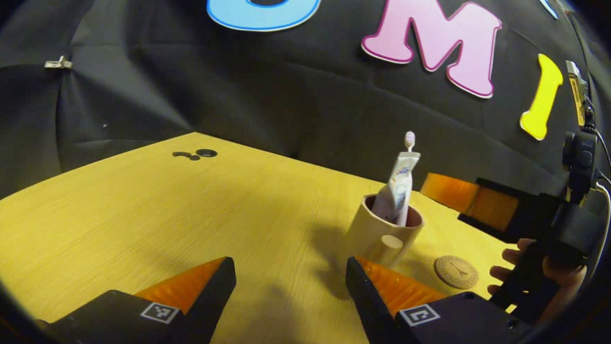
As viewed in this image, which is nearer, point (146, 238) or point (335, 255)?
point (146, 238)

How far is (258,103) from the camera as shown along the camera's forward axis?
502mm

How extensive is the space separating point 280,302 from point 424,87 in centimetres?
50.7

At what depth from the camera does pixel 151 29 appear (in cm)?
37.8

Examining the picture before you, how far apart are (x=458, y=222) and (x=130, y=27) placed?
103.8cm

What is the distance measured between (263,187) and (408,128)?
35.4 cm

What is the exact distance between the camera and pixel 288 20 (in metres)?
0.374

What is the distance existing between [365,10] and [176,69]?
478 mm

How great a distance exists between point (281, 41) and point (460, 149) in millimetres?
510

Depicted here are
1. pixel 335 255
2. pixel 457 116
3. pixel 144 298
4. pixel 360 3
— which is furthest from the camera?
pixel 457 116

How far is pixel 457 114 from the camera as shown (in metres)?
0.420

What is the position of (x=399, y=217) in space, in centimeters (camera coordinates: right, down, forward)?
(10.1, 5.5, 22.2)

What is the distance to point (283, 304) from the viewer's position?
0.597 ft

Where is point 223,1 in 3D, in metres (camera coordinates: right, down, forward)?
(-0.183, -0.446, 0.349)

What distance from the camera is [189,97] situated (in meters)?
0.496

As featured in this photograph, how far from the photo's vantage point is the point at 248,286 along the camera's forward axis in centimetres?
19.2

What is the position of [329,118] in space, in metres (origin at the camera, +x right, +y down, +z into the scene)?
(0.056, -0.137, 0.500)

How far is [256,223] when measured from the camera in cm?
29.4

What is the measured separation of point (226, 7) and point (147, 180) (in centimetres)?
45.7

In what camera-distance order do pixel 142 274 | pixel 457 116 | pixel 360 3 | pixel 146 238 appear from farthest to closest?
pixel 457 116 > pixel 360 3 > pixel 146 238 > pixel 142 274

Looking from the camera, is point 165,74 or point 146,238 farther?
point 165,74

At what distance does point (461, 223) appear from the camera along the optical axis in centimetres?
41.8

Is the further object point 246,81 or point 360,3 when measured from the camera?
point 246,81
